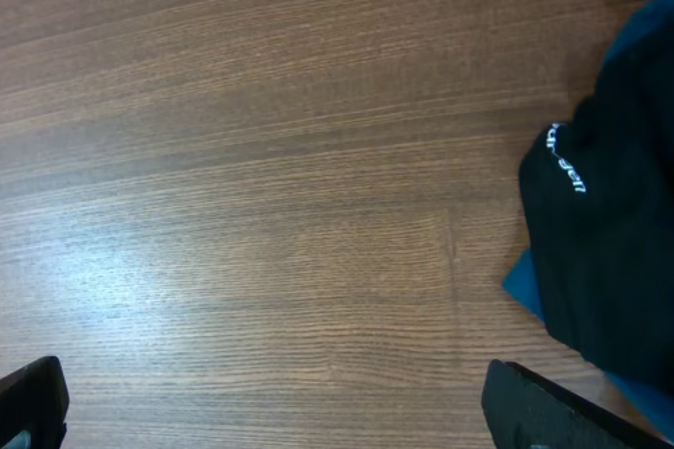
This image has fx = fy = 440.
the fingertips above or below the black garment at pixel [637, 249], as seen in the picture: below
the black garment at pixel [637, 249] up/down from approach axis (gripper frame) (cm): down: 2.7
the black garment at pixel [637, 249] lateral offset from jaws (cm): right: 16.8
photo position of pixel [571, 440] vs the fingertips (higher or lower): lower
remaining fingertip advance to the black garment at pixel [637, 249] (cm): 11.1
